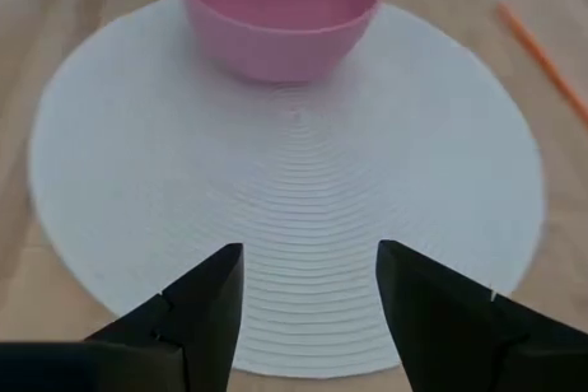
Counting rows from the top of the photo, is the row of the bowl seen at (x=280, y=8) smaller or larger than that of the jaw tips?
Smaller.

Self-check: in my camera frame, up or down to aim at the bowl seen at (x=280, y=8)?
Up.

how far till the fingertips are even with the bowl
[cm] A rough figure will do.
30 centimetres.

